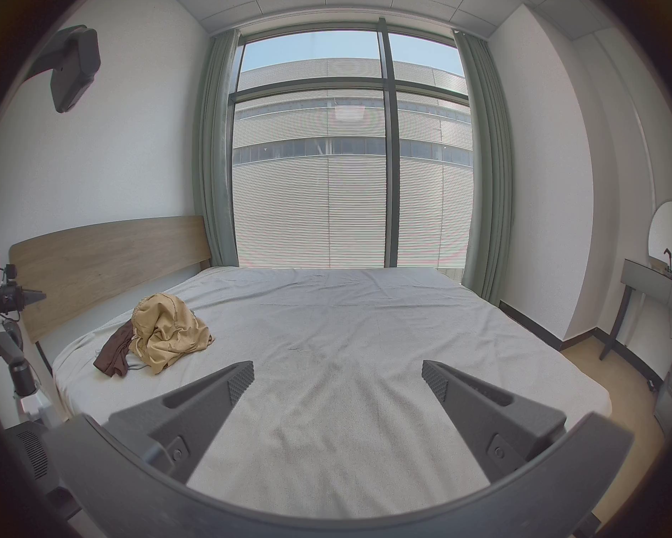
camera to pixel (x=375, y=383) distance pls
Roughly is fine.
=> 0.4 meters
camera to pixel (x=216, y=320) distance pls
Roughly is fine.
=> 0.7 meters
camera to pixel (x=279, y=238) distance pls
Roughly is fine.
=> 1.6 meters
camera to pixel (x=434, y=196) distance pls
Roughly is fine.
=> 1.4 meters
